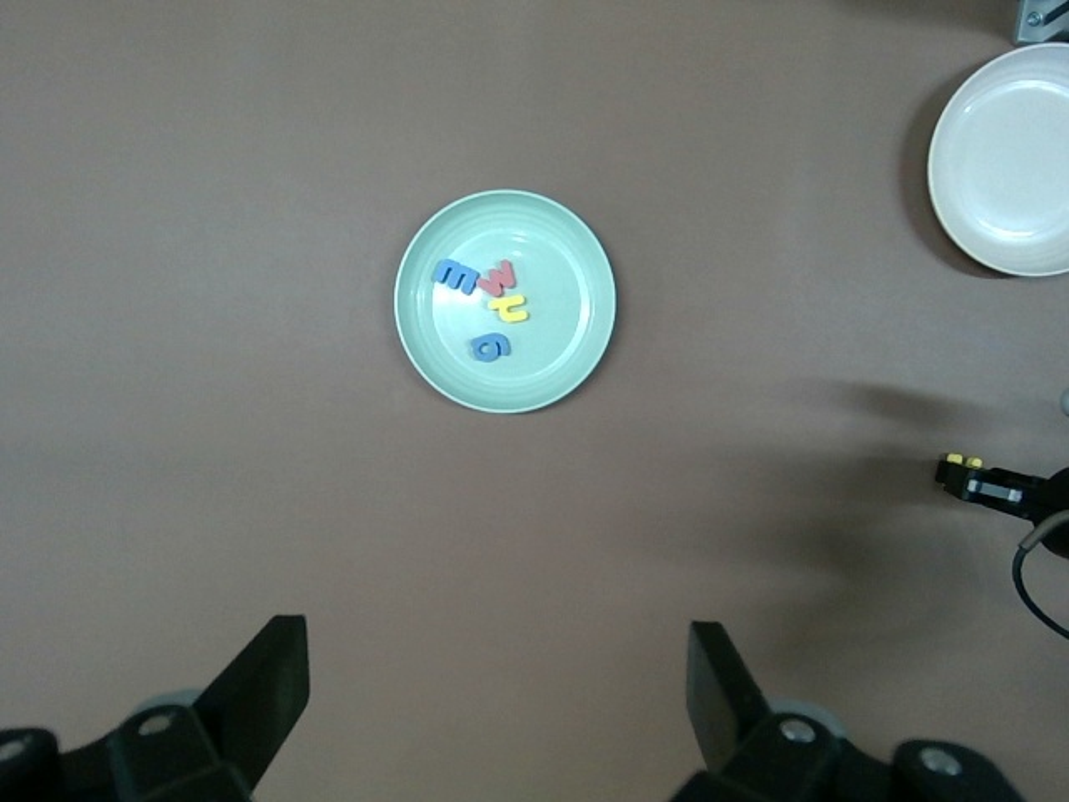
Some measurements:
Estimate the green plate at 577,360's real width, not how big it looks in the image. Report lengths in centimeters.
20.1 cm
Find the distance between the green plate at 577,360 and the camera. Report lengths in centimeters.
59.5 cm
